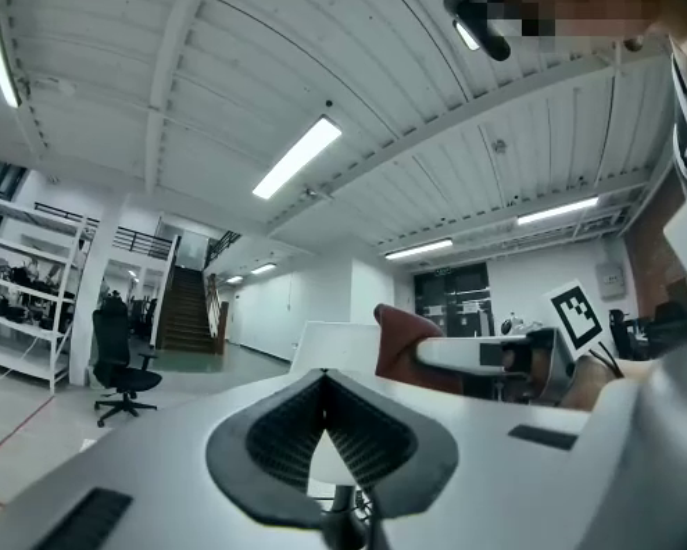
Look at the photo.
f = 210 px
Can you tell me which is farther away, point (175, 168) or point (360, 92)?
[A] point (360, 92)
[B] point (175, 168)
B
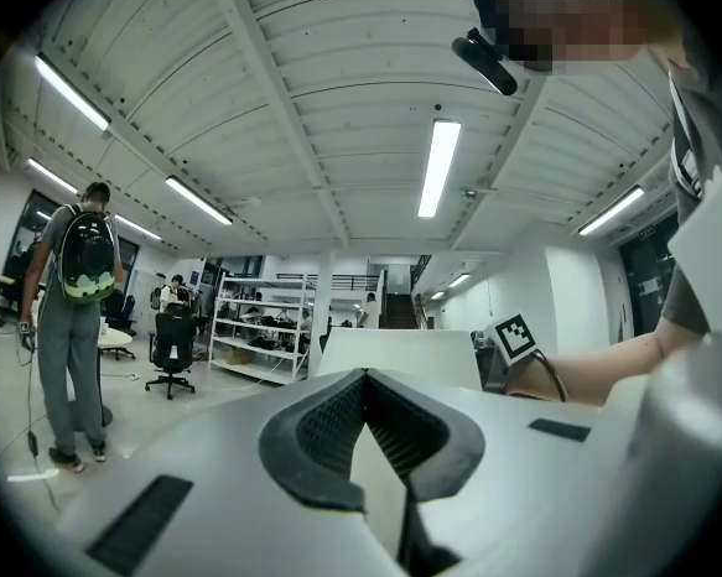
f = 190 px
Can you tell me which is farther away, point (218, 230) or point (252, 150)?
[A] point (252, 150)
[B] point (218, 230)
B
